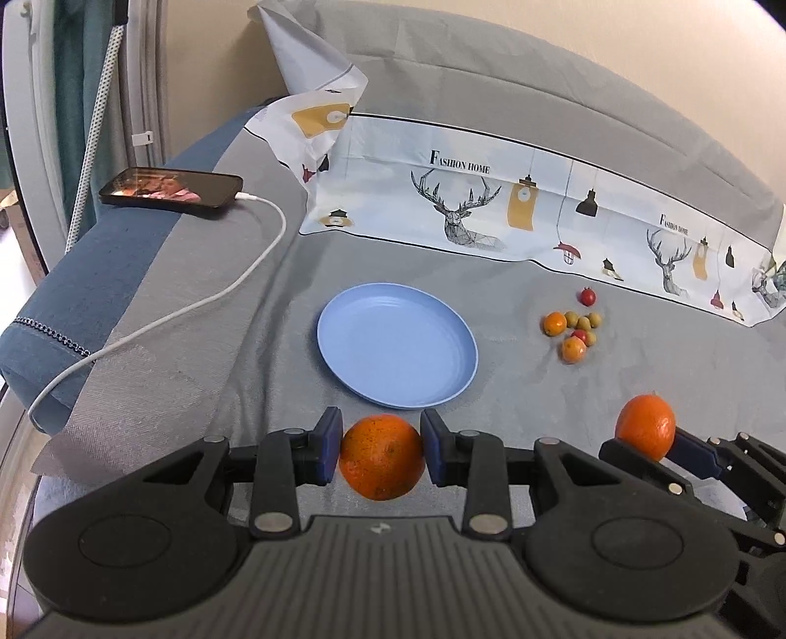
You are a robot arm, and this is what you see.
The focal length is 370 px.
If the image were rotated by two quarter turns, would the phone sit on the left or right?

Right.

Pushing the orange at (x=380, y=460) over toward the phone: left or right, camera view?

Left.

